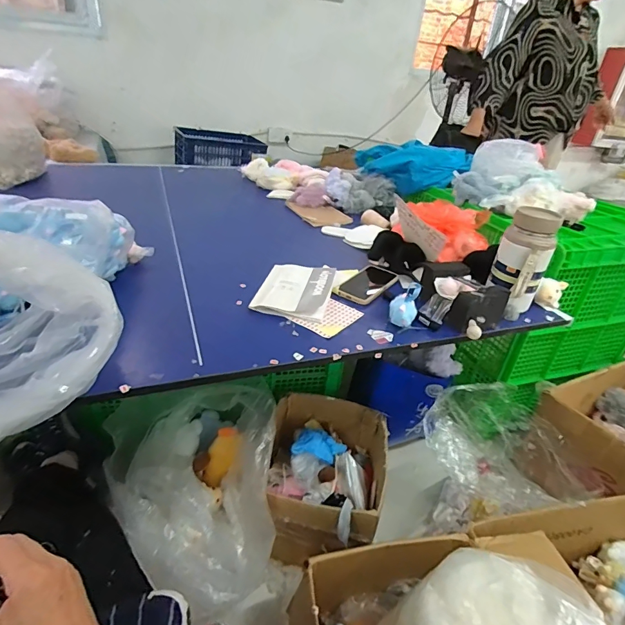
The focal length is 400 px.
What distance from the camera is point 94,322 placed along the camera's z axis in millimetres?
550

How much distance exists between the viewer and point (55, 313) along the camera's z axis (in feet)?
1.873

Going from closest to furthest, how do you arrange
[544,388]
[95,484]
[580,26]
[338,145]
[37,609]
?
[37,609] → [95,484] → [544,388] → [580,26] → [338,145]

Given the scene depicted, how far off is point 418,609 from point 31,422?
0.538 metres

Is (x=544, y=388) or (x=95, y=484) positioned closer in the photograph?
(x=95, y=484)

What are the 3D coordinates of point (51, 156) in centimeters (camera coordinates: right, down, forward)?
(-101.6, -60.7, 154.3)

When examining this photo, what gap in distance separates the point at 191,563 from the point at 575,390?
3.368ft

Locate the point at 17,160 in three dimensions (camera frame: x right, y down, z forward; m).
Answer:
(-0.868, -0.447, 1.166)

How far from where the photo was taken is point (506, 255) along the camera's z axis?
0.778 m

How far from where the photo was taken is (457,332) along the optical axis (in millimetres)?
723

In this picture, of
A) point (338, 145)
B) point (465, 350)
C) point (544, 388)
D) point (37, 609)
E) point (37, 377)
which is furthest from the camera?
point (338, 145)

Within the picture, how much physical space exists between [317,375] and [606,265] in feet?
2.454

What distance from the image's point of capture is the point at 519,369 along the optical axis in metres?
1.094

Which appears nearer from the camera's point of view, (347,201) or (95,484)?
(95,484)

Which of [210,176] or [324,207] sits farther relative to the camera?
[210,176]

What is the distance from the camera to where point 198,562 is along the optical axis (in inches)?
26.86

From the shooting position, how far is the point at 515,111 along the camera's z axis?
1633mm

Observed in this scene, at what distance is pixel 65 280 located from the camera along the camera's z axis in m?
0.513

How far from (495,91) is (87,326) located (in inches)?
65.66

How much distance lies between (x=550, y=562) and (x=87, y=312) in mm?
822

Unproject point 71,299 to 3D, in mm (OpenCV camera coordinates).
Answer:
(-323, -17, 530)

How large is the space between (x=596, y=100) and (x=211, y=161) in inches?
77.15

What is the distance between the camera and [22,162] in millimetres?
1197
